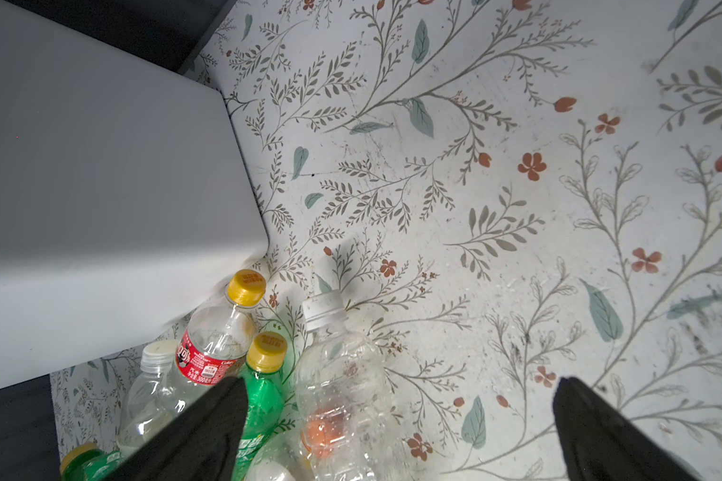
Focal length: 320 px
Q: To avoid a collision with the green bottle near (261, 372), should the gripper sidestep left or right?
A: right
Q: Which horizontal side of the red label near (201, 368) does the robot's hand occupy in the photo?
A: right
